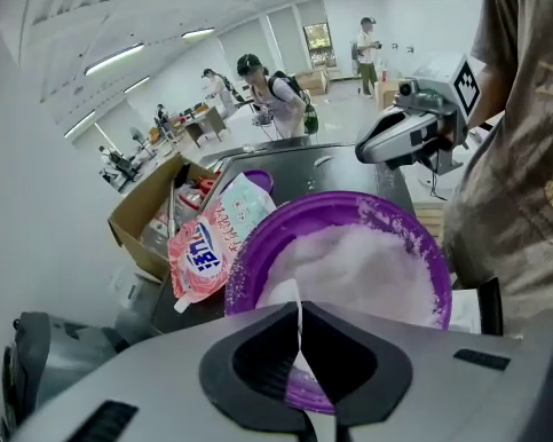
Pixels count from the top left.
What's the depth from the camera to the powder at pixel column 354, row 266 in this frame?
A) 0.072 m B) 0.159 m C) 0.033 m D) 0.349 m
B
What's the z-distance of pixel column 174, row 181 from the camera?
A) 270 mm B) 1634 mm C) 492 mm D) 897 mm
D
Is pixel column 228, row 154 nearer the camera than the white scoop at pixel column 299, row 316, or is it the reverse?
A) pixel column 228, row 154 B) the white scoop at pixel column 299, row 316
B
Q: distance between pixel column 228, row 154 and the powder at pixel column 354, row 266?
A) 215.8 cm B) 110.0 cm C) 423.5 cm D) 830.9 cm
B
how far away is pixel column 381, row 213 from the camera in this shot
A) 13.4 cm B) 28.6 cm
A
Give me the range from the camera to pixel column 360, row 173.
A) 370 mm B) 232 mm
A
